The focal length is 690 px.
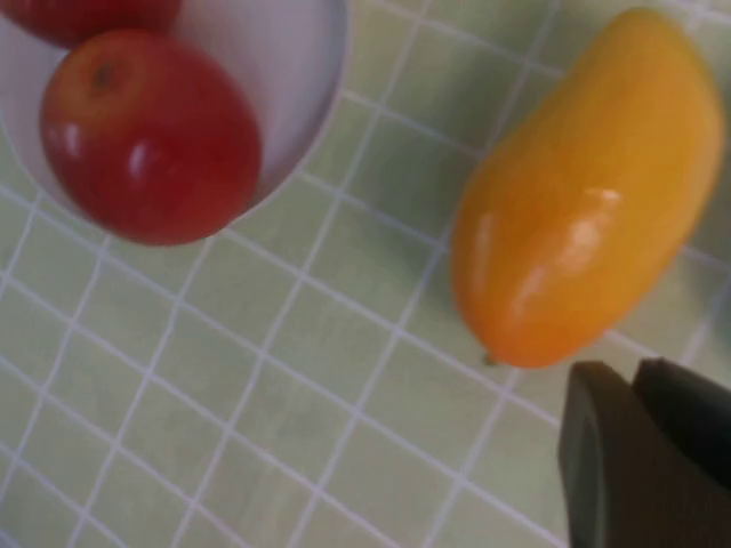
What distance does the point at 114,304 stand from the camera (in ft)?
1.136

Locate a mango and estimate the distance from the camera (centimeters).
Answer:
[587,194], 20.5 centimeters

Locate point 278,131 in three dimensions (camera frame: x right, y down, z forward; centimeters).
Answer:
(-3.8, -7.0, 30.8)

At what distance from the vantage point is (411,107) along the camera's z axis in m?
0.289

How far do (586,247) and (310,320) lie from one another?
14.0 cm

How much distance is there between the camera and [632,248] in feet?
0.680

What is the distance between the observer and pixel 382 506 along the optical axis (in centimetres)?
30.2

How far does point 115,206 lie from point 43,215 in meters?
0.127

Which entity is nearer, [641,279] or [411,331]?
[641,279]

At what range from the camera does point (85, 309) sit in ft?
1.158

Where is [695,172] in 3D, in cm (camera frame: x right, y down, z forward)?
(9.8, -3.4, 20.7)

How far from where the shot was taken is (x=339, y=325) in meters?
0.305

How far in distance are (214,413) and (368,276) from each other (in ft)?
0.334

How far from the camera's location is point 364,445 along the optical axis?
0.303 metres

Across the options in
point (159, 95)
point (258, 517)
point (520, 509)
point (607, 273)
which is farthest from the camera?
point (258, 517)

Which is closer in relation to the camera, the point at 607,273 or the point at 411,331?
the point at 607,273

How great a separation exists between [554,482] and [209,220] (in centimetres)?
17.1

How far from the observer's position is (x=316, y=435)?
0.311m
